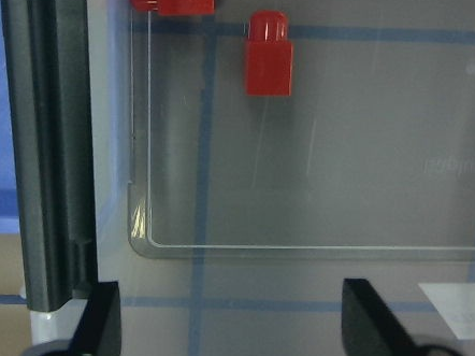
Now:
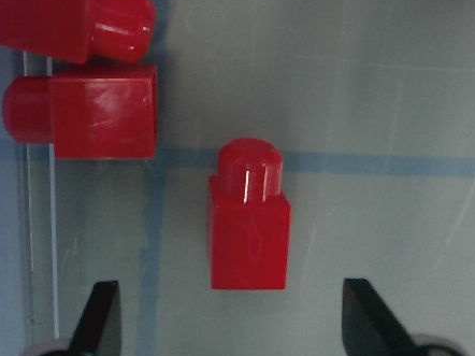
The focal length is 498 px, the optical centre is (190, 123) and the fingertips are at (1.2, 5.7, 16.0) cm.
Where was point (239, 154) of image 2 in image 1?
[262, 15]
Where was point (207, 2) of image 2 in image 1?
out of view
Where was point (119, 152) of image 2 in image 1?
[194, 11]
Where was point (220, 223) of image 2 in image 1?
[252, 52]
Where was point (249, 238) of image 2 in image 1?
[268, 61]
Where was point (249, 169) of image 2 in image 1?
[268, 21]
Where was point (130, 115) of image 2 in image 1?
out of view
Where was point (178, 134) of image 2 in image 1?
[225, 14]
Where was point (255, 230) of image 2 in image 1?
[271, 56]
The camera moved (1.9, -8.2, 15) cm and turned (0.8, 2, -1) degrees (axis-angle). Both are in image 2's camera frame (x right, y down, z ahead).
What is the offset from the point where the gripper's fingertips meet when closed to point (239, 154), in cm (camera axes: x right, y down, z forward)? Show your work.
Match in image 1: (262, 15)
Lens distortion: small
Corrected for the turn = (262, 15) rotated by (-0.8, -2, 1) degrees = (246, 24)
Shift in y = 24 − 154 = -130 px
Pixels from centre = 24 − 123 = -99 px
Depth = (focal length × move down − pixels from centre × move ahead) ÷ shift = (498 × (-8.2) − (-99) × 15) ÷ (-130) = (-4083.6 − (-1485)) ÷ (-130) = -2598.6 ÷ (-130) = 20.0 cm
Right of the camera = (x − centre x) × depth ÷ focal length = (239 − 190) × 20.0 ÷ 498 = 2.0 cm
Down from the camera = (y − centre y) × depth ÷ focal length = (154 − 123) × 20.0 ÷ 498 = 1.2 cm
Offset = (right, down, depth) − fingertips = (2.0, 1.2, 20.0) − (1.2, 5.7, 16.0) = (0.8, -4.5, 4.0) cm
Would closing now pinch that exact spot? no
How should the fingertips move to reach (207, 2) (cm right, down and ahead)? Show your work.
Match in image 1: out of view, so can't triangulate
Depth by eye ≈ 21.0 cm
Right of the camera = (x − centre x) × depth ÷ focal length = (207 − 190) × 21.0 ÷ 498 = 0.7 cm
Down from the camera = (y − centre y) × depth ÷ focal length = (2 − 123) × 21.0 ÷ 498 = -5.1 cm
Offset = (right, down, depth) − fingertips = (0.7, -5.1, 21.0) − (1.2, 5.7, 16.0) = (-0.5, -10.8, 5.0) cm
Would closing now pinch that exact spot? no
